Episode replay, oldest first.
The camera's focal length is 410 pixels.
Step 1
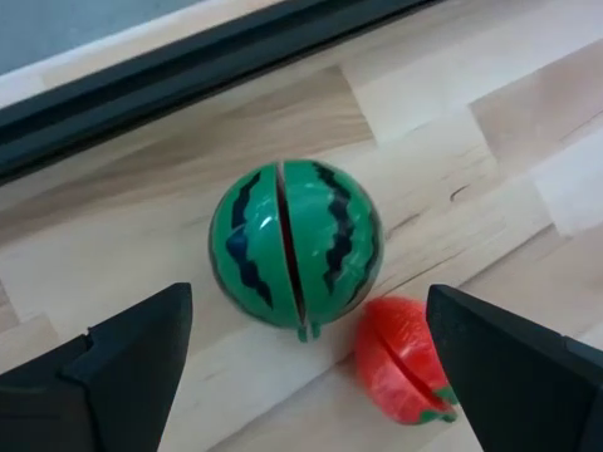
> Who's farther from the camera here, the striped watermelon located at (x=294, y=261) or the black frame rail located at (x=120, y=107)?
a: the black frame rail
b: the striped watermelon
a
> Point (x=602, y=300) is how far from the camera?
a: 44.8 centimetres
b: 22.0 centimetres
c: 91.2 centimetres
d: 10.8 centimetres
b
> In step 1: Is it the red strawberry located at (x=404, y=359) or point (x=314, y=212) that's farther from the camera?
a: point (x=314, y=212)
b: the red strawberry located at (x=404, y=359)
b
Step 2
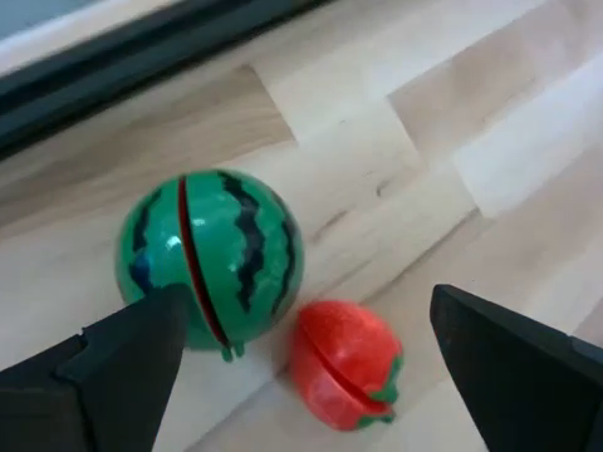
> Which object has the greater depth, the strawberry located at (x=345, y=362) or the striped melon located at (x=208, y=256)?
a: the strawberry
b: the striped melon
a
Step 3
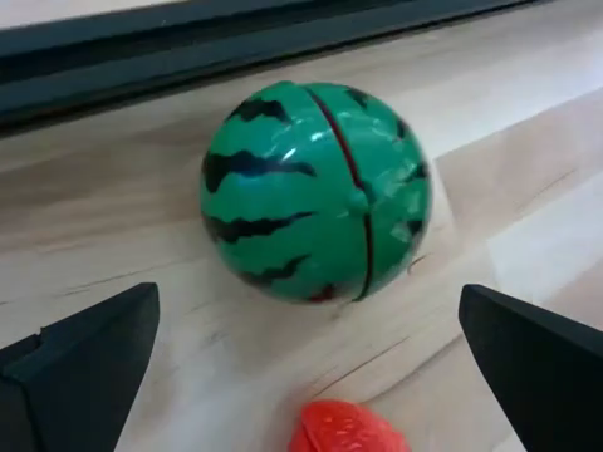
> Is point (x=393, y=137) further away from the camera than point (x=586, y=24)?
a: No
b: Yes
a
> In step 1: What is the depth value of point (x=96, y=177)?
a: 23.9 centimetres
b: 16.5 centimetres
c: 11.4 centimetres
b
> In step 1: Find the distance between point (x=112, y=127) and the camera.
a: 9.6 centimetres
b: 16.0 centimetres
b
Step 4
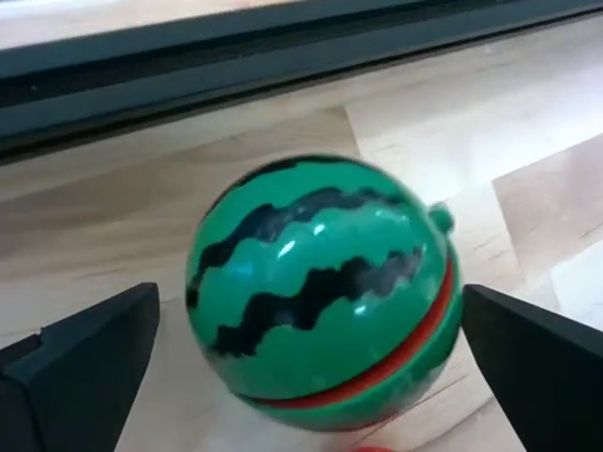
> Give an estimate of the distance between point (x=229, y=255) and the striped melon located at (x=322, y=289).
2.0 centimetres
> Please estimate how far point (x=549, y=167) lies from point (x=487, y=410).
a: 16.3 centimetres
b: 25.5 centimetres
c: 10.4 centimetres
c
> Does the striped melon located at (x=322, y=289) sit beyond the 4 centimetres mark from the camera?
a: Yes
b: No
a
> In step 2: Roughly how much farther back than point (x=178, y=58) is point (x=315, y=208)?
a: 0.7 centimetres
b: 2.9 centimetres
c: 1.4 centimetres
b
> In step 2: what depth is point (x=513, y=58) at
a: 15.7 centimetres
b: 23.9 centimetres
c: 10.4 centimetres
b
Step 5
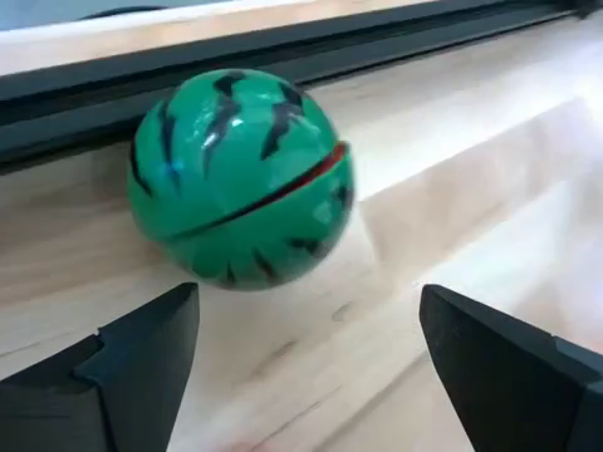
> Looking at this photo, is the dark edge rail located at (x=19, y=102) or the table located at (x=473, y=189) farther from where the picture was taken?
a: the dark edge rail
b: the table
b
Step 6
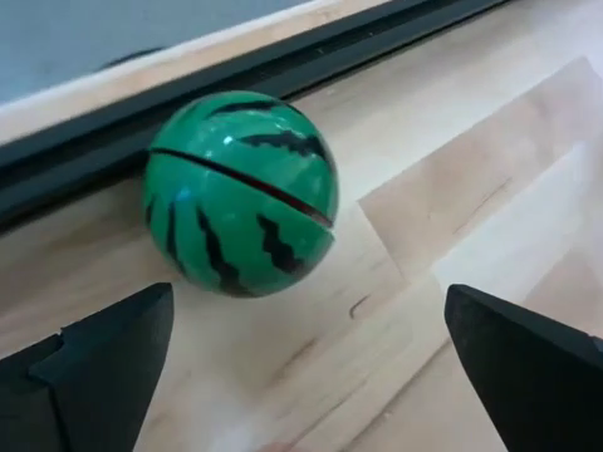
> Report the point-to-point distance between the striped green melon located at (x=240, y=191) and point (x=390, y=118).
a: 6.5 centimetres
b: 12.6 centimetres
b
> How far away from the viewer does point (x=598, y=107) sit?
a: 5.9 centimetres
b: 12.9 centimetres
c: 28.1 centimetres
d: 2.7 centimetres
c
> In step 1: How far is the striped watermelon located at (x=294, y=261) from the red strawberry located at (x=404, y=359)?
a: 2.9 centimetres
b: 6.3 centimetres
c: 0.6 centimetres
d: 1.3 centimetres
b
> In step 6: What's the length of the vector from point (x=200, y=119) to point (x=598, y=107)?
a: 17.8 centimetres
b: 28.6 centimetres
b
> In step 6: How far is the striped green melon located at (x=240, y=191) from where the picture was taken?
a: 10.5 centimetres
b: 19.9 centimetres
a
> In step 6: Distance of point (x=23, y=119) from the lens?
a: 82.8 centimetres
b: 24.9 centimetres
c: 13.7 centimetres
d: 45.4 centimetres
c
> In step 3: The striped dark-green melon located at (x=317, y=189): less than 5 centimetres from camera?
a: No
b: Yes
a
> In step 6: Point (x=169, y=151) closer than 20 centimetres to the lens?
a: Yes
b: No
a
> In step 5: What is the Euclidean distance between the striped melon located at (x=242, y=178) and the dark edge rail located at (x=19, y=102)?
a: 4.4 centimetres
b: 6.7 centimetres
b
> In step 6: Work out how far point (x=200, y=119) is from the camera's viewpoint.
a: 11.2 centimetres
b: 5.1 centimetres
a
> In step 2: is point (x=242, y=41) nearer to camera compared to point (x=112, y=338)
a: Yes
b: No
b
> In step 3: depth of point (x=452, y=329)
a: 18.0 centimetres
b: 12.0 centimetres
a
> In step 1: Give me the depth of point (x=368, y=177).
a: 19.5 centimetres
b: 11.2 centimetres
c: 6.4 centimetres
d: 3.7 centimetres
a
